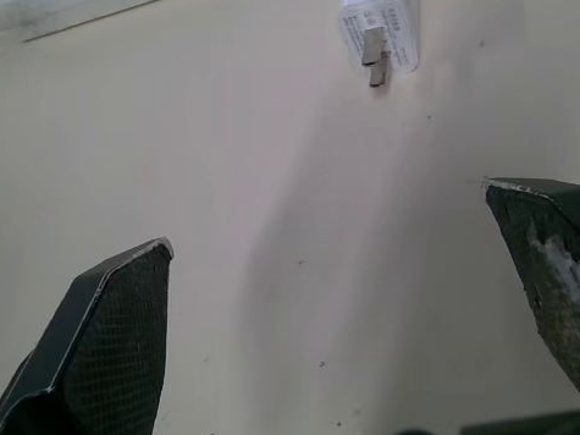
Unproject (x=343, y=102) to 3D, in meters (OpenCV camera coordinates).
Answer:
(0.020, -0.043, 0.180)

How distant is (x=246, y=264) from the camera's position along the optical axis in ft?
0.557

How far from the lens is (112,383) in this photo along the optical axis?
7.0 cm

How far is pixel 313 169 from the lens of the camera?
0.174m

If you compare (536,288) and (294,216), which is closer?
(536,288)

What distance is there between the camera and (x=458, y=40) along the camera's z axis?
0.579 feet

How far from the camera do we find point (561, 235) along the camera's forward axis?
73mm

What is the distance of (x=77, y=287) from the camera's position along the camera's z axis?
0.246 ft

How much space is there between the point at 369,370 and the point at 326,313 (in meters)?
0.022

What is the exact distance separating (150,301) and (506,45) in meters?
0.151

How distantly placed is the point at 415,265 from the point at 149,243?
0.083 meters

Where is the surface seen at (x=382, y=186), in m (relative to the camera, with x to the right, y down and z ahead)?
(0.031, -0.010, 0.162)

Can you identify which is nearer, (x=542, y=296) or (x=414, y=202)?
(x=542, y=296)

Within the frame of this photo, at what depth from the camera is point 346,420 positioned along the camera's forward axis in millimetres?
137

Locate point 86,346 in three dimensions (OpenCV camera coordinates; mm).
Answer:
(-28, 18, 66)

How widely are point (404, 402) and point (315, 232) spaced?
0.060 meters

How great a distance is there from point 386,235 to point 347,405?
5.2 centimetres

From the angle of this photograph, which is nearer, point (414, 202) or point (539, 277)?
point (539, 277)

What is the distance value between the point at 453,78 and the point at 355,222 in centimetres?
6.4

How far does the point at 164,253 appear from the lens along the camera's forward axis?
10.0cm

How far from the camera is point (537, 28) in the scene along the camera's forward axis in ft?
0.553
